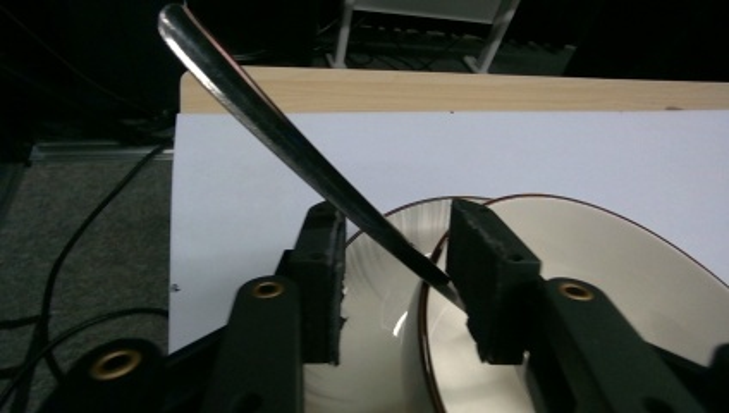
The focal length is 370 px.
Query: Say how far the surface at (x=322, y=269) is from the surface at (x=119, y=90). Reply in plain English.
Result: From the surface at (x=322, y=269) to the surface at (x=119, y=90) it is 1.221 meters.
Query: What's the camera depth reading for the surface at (x=93, y=338)? Reply in plain English.
Result: The camera depth at the surface at (x=93, y=338) is 0.736 meters.
Query: How far away from the viewer does the surface at (x=116, y=250) sit? Reply in plain English.
Result: Seen from the camera, the surface at (x=116, y=250) lies at a depth of 0.865 meters.
Query: Quick one: the surface at (x=544, y=59) nearer the lens than the surface at (x=322, y=269)?
Result: No.
